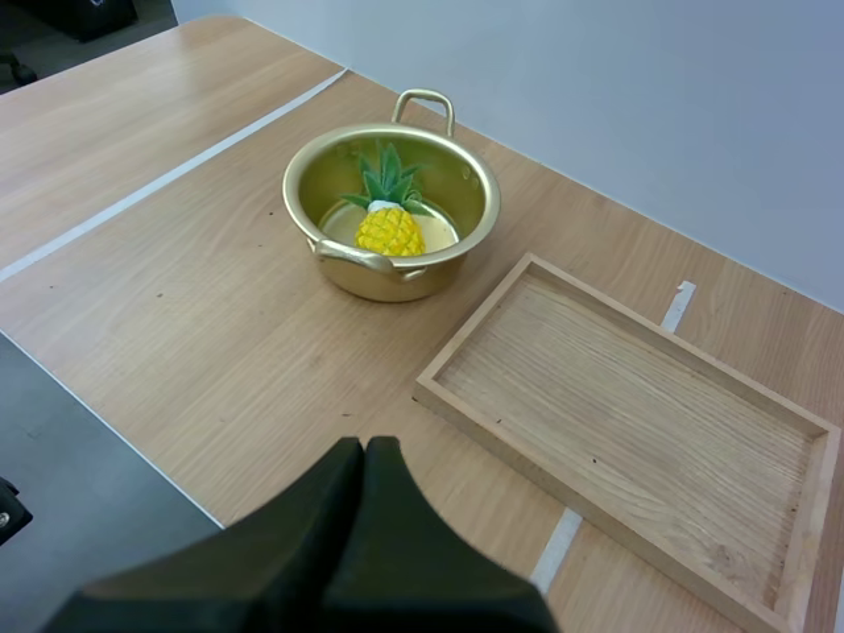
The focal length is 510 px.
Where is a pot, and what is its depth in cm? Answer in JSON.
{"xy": [458, 185], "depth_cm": 44.5}
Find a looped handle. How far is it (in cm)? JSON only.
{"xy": [417, 92], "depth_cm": 43.8}
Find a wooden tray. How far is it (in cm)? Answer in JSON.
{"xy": [683, 458], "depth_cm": 34.9}
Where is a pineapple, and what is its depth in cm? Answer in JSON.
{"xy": [388, 231], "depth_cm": 38.0}
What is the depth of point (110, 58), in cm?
57.7
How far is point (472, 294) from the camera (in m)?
0.43
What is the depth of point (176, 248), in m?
0.42
